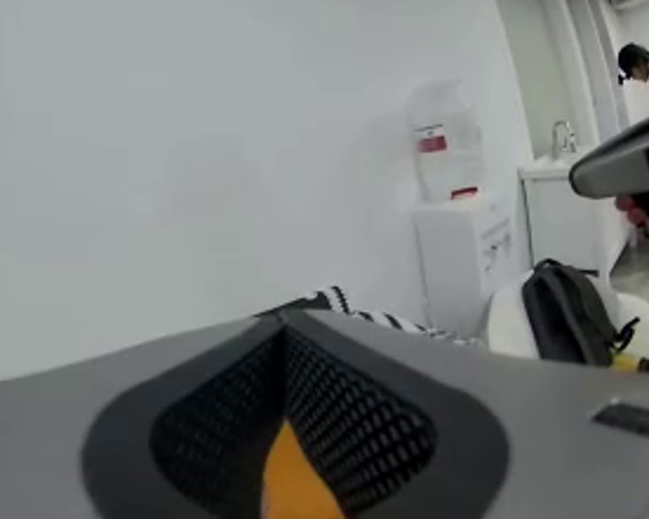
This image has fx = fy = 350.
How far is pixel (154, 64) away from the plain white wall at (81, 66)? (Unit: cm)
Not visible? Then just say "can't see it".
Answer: 21.5 cm
